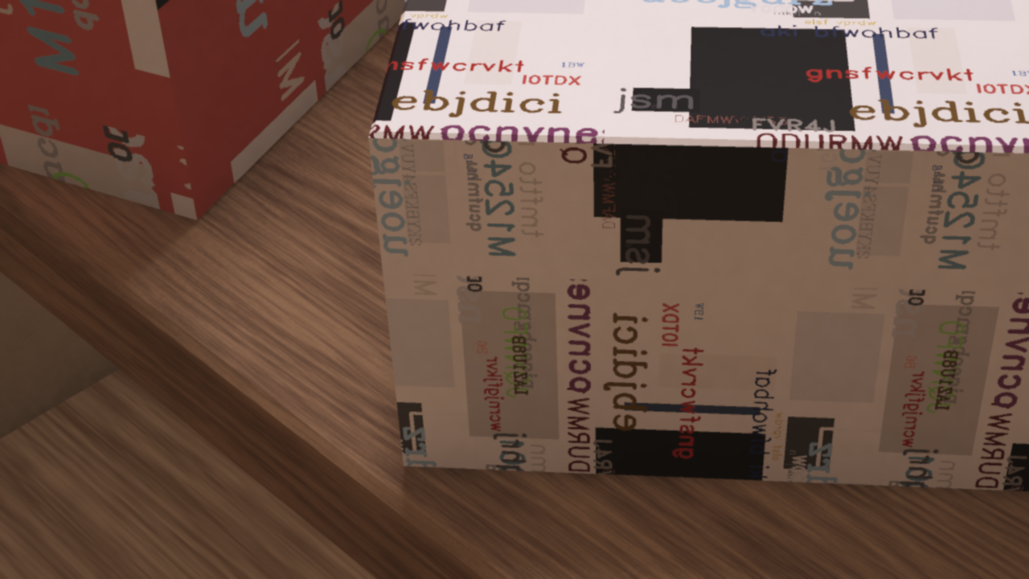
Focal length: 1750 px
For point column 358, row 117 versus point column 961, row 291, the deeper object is point column 358, row 117.
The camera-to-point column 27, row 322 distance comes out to 125.6 cm.
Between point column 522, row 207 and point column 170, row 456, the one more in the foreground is point column 522, row 207.
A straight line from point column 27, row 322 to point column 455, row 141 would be 103.4 cm long.
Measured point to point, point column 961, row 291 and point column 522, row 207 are 7.4 cm apart.
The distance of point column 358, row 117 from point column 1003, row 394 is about 18.0 cm.
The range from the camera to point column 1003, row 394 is 30.5 cm.
